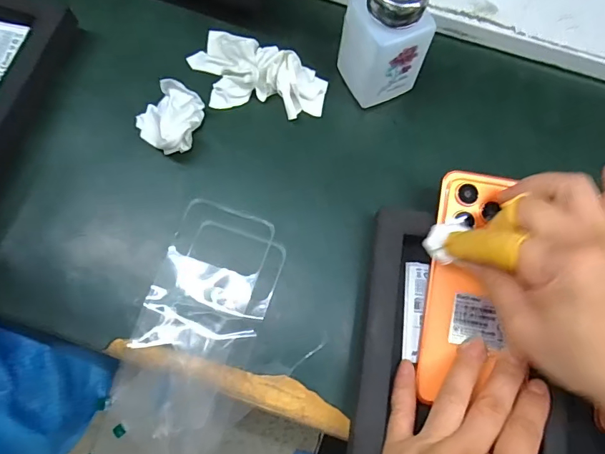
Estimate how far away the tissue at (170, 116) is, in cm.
36.3
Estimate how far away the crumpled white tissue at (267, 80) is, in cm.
38.1
